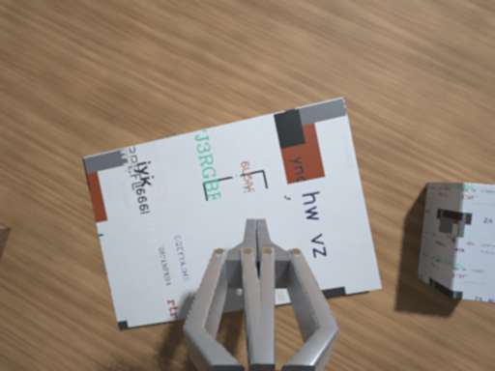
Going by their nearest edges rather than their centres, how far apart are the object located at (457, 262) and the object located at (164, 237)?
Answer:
3cm.
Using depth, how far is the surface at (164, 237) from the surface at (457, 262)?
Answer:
22cm.
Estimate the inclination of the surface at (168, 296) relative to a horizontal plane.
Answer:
0°.
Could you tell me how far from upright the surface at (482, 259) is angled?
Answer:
90°.
